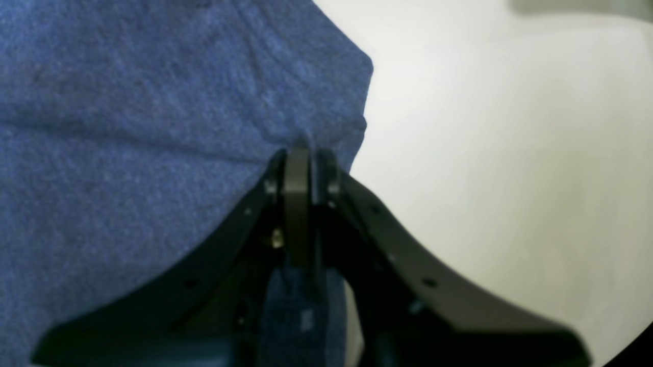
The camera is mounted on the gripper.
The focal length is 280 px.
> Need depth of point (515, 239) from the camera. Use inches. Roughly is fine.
Approximately 6 in.
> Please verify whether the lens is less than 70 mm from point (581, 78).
nope
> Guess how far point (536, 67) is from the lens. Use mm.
The depth is 137 mm.
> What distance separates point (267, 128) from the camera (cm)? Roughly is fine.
Depth: 12 cm.
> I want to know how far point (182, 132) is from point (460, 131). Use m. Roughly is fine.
Close to 0.13 m.
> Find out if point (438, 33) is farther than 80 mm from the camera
yep
